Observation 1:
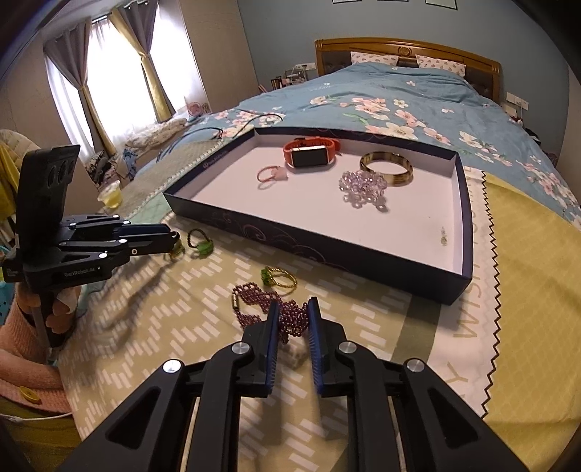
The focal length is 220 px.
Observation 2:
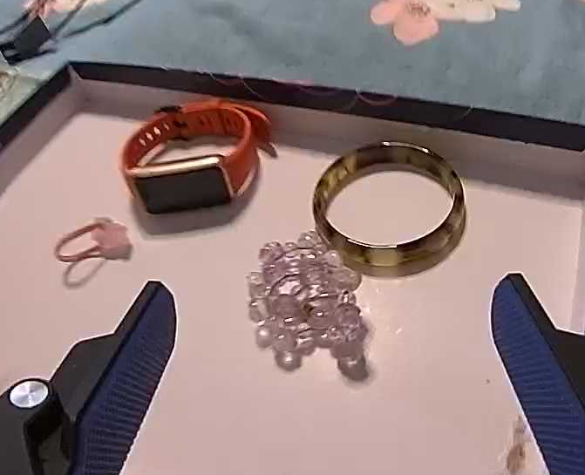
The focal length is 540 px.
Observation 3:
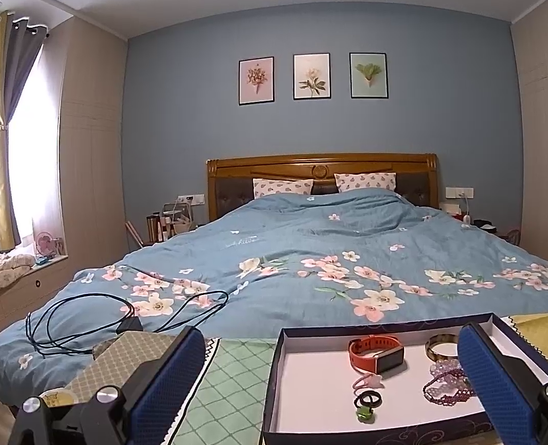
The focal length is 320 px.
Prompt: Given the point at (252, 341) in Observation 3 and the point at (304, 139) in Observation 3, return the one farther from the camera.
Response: The point at (304, 139) in Observation 3, I'd say.

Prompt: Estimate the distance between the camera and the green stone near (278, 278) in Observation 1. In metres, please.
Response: That's 0.158 meters.

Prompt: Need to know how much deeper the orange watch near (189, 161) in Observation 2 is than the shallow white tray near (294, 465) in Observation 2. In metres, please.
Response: The orange watch near (189, 161) in Observation 2 is farther by 0.060 meters.

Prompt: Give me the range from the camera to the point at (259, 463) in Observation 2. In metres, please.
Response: 0.163 meters or so.

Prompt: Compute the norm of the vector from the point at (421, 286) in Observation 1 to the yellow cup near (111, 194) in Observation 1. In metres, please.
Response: They're about 0.463 meters apart.

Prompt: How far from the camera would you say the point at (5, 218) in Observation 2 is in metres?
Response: About 0.260 meters from the camera.

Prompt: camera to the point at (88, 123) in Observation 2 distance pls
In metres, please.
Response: About 0.300 meters from the camera.

